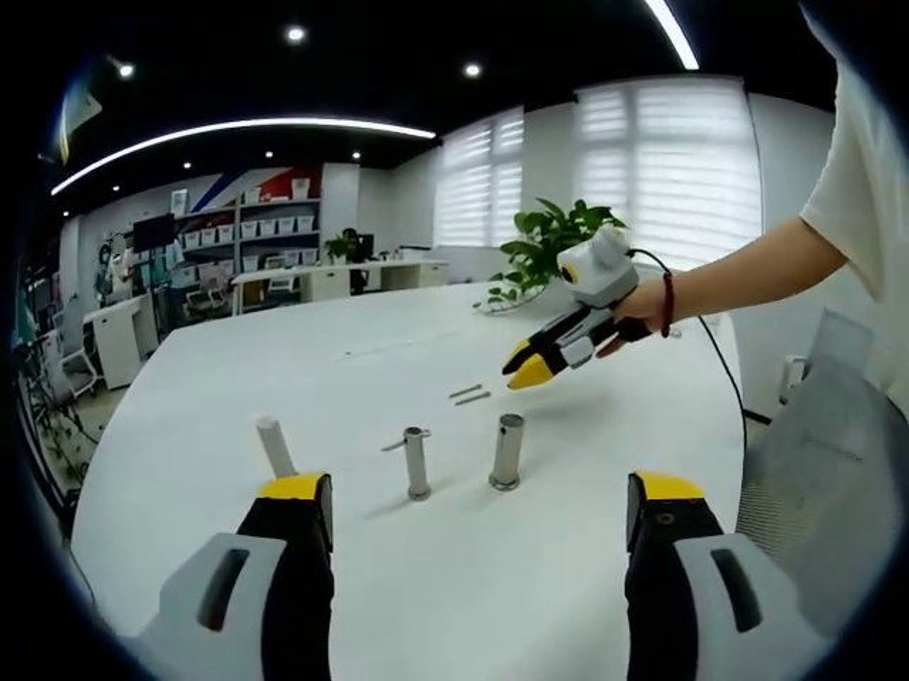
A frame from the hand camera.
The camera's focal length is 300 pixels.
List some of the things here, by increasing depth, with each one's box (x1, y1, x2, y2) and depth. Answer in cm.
1. white cylinder: [257, 417, 297, 478]; 18.2 cm
2. green potted plant: [474, 199, 626, 312]; 87.0 cm
3. white desk: [232, 260, 447, 315]; 262.6 cm
4. green potted plant: [325, 236, 352, 264]; 304.7 cm
5. white window blind: [433, 109, 523, 247]; 345.4 cm
6. white storage bin: [243, 255, 260, 272]; 377.3 cm
7. white storage bin: [301, 250, 318, 265]; 443.4 cm

